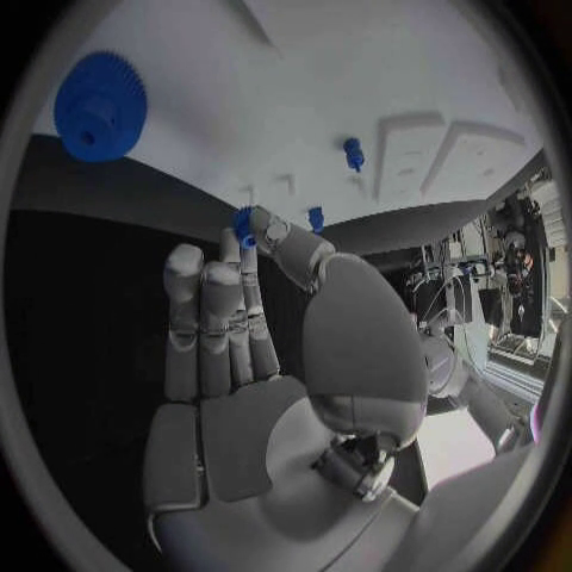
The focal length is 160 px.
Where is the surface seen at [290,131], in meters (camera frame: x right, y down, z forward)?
(0.006, -0.085, 0.092)

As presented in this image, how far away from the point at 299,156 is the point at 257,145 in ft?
0.117

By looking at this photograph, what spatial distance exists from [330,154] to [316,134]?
2.5 cm

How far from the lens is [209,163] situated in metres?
0.108

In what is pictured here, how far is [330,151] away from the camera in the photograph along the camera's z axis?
0.364ft

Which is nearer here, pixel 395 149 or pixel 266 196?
pixel 395 149

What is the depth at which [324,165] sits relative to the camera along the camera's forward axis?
4.98 inches

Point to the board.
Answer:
(298, 84)

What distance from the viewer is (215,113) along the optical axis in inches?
2.75

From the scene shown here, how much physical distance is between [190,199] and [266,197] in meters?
0.089

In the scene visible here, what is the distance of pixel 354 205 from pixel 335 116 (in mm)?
142

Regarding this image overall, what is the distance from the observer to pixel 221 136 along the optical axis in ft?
0.285

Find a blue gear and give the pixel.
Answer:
[99,106]

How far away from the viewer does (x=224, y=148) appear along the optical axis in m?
0.097

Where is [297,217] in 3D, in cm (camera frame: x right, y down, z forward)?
(2.4, -8.1, 23.1)

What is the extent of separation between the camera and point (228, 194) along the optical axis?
0.508 feet

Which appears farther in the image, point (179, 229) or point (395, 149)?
point (179, 229)

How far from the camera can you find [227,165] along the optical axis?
114mm

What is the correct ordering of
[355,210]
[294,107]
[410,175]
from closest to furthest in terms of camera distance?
[294,107]
[410,175]
[355,210]
